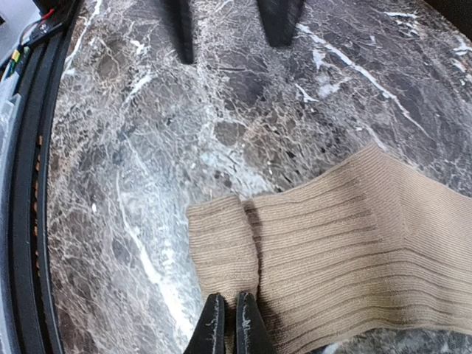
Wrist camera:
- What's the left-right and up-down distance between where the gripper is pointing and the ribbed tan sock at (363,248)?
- Right 6.0 centimeters and up 1.4 centimeters.
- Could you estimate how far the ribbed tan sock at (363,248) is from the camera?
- Around 10.1 centimeters.
